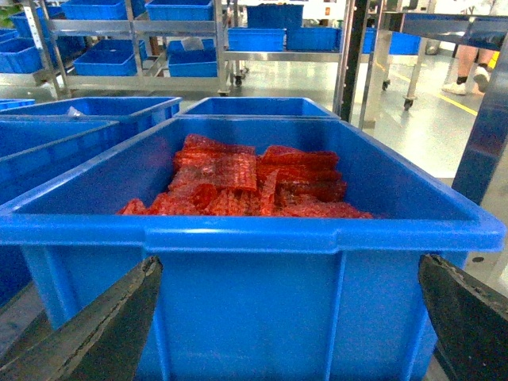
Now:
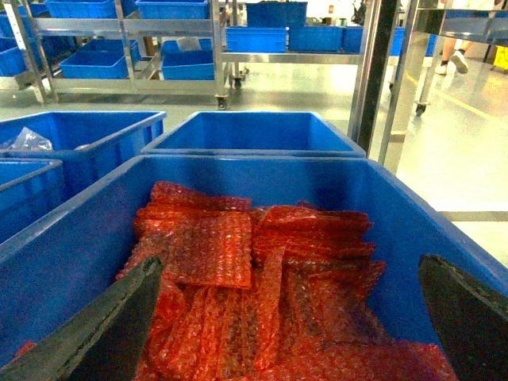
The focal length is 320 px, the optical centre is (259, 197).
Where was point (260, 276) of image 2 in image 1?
[262, 188]
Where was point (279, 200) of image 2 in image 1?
hidden
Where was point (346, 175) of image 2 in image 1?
[323, 130]
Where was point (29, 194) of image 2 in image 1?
[102, 138]
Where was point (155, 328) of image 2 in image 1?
[200, 202]
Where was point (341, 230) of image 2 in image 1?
[318, 164]
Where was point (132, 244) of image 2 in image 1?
[172, 175]
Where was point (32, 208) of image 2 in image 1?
[103, 150]
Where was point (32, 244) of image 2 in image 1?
[130, 147]
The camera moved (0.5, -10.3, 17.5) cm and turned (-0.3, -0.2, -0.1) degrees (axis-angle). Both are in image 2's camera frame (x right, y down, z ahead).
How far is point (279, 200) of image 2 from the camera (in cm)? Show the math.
Match in image 1: hidden, so can't triangulate
Depth ≈ 49.1 cm
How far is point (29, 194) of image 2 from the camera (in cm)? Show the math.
Match in image 1: (102, 138)
Lens distortion: small
Without the rotation = (102, 138) rotated by (0.3, 0.2, 0.1) degrees = (103, 136)
Disparity in x = 103 − 29 = 74 px
Pixels from centre = 103 − 259 = -156 px
Depth = (focal length × move right − pixels from centre × move ahead) / disparity = (320 × 0.5 − (-156) × 17.5) / 74 = (160 − (-2730)) / 74 = 2890 / 74 = 39.1 cm
